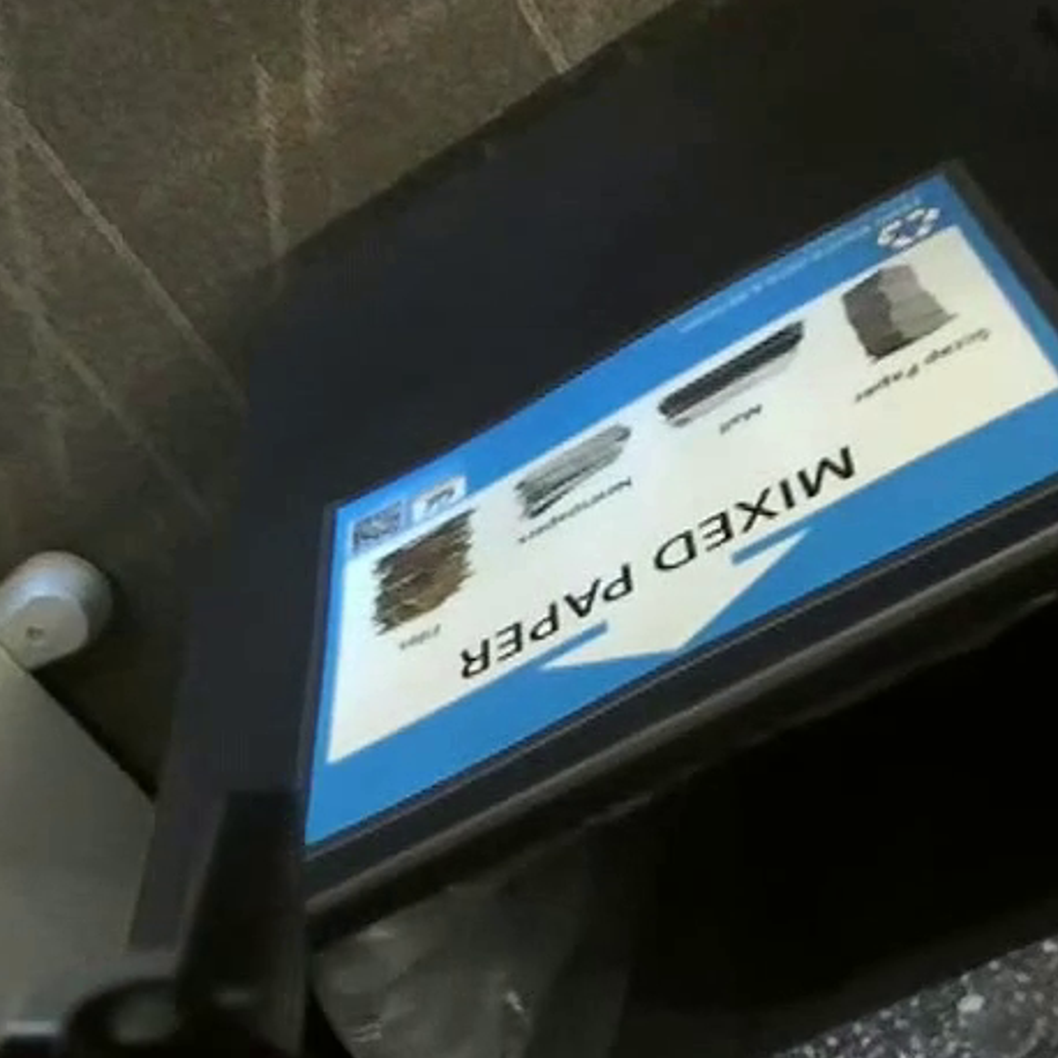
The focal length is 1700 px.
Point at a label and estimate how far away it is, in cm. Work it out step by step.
Location: (860, 393)
Edges: (325, 661), (1040, 304)
Span in the image = sqrt((1040 - 325)^2 + (661 - 304)^2) = 799 px
Actual span ≈ 28.2 cm
Depth = focal length * actual span / span in the image = 1700 * 28.2 / 799 = 60.0 cm
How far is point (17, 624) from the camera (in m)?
1.281
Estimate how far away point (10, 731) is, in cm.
123.8
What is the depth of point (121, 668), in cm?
134.7
